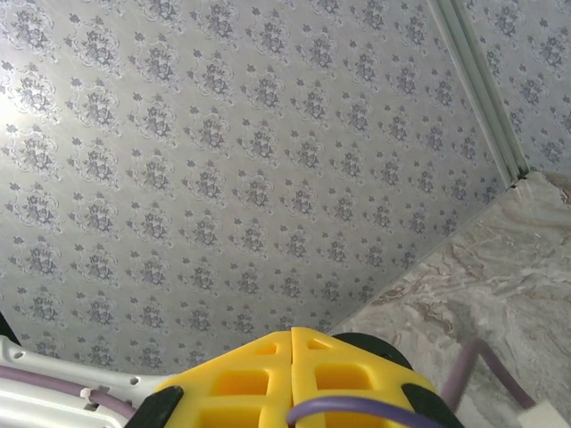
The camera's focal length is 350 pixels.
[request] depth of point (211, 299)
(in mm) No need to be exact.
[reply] 654 millimetres
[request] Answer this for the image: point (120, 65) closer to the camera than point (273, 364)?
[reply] no
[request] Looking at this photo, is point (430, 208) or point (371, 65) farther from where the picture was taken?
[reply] point (430, 208)
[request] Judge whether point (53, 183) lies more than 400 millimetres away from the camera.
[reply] yes
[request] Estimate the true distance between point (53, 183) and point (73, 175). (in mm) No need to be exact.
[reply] 32 millimetres
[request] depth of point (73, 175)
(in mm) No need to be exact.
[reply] 545 millimetres
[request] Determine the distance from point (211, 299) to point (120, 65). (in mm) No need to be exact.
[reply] 422 millimetres
